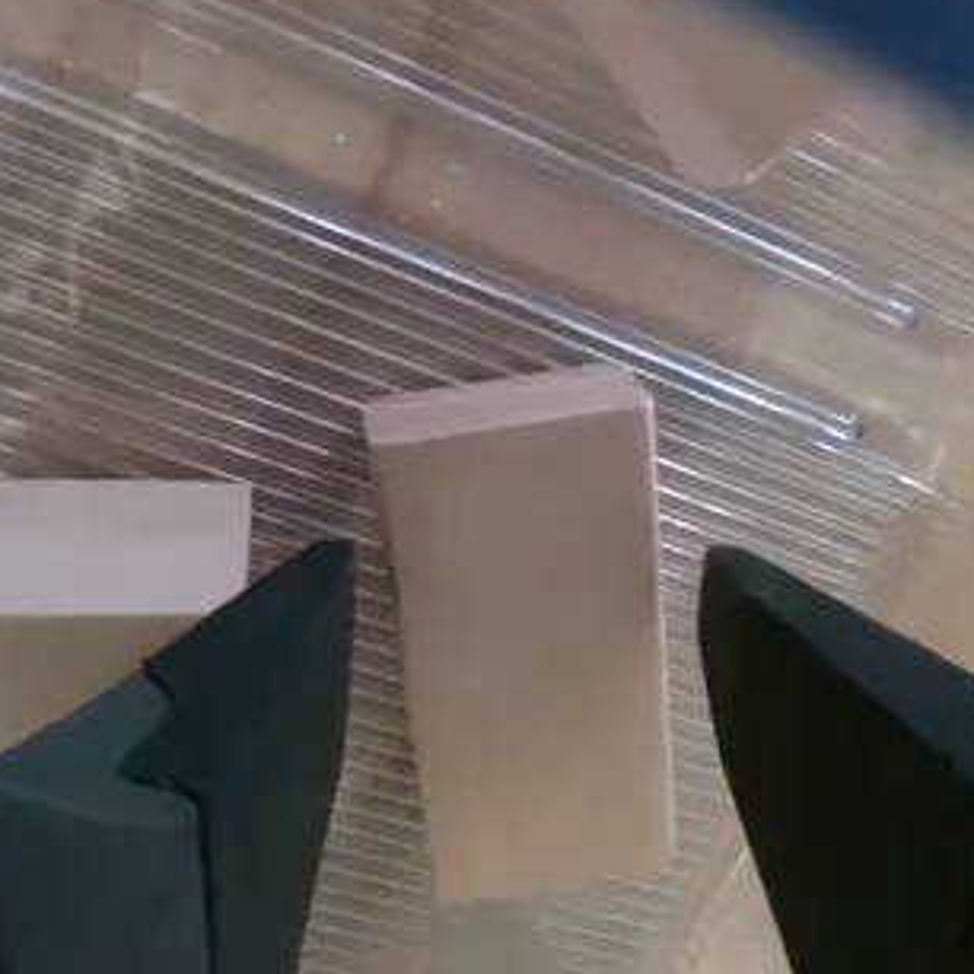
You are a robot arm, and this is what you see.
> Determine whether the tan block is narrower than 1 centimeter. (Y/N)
N
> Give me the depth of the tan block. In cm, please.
10.7
